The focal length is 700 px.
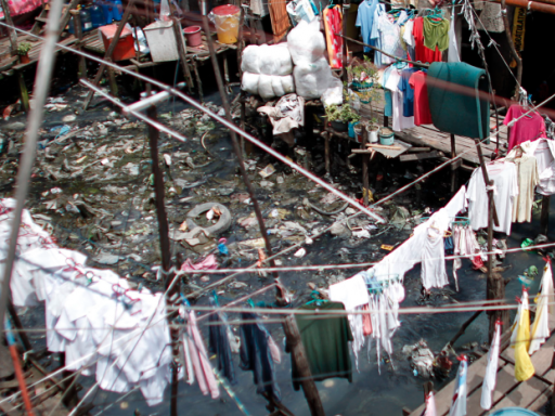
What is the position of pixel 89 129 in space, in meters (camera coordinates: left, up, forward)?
(5.09, 2.12, 18.71)

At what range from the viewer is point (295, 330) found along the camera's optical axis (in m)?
7.44

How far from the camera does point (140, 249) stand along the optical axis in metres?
14.1

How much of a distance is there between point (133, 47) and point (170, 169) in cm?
465

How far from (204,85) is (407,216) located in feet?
28.4

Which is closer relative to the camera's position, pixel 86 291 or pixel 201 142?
pixel 86 291

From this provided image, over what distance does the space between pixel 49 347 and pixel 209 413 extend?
12.5 ft

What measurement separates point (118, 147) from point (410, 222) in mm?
7811

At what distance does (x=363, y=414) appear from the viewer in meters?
10.8

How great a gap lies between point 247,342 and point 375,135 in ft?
25.2

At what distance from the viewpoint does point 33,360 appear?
29.7ft

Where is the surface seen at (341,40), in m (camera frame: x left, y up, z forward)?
(-1.38, 3.61, 15.24)

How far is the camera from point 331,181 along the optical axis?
633 inches

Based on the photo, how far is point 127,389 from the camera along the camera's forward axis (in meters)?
7.65

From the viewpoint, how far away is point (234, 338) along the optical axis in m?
8.47

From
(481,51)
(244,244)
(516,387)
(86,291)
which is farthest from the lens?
(244,244)

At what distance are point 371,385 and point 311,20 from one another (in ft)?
25.5

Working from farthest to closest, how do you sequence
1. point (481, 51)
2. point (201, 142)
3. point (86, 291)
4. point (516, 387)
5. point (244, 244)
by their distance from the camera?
point (201, 142) > point (244, 244) > point (481, 51) > point (516, 387) > point (86, 291)

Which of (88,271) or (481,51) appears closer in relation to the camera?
(88,271)

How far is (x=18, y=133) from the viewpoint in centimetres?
1879

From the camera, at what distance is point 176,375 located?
735cm

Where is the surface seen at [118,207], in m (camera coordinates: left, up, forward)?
(3.57, 0.01, 15.50)

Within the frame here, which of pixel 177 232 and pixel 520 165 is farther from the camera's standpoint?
pixel 177 232
